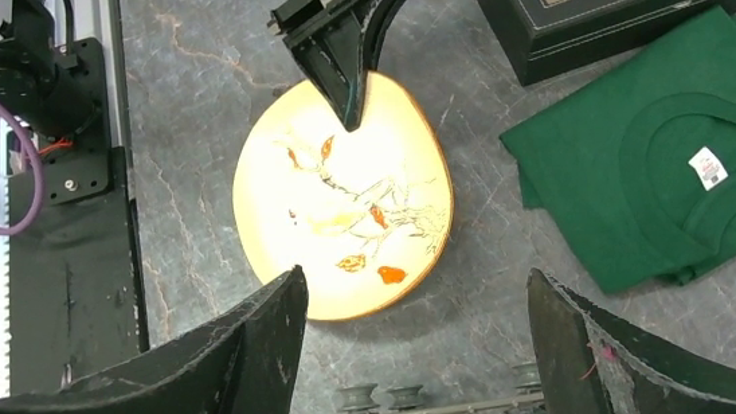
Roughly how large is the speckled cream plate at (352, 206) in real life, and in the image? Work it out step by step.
Actual span ≈ 19.7 cm
Opposite edges: (303, 82), (379, 310)
Span in pixels = √((379 − 303)² + (310 − 82)²) = 240 px
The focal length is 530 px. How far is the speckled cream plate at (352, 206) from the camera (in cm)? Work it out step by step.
Distance from the camera = focal length × actual span ÷ span in pixels = 530 × 19.7 ÷ 240 = 43.5 cm
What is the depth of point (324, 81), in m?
0.418
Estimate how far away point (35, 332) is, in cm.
46.8
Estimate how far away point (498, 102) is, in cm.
52.8
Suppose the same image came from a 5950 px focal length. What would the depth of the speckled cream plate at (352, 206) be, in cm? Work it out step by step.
Distance from the camera = focal length × actual span ÷ span in pixels = 5950 × 19.7 ÷ 240 = 488.4 cm
